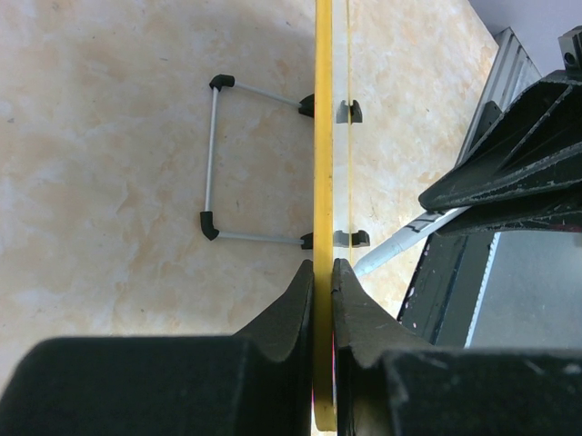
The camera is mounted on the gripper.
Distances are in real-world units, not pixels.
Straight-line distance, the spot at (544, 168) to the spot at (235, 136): 29 cm.
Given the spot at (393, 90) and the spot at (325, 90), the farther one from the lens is the spot at (393, 90).
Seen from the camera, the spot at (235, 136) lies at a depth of 38 cm.
